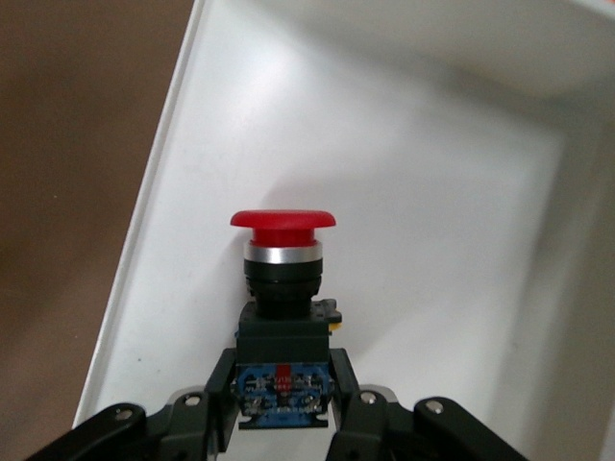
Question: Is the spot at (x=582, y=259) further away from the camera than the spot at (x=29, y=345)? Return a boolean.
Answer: False

